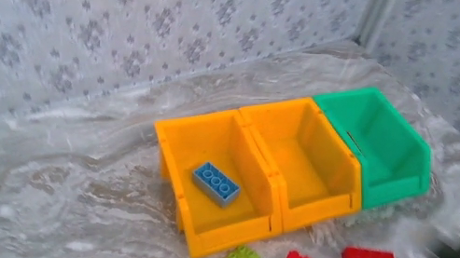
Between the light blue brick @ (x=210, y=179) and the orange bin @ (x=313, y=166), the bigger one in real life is the orange bin.
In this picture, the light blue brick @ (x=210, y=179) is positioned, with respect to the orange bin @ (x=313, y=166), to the left.
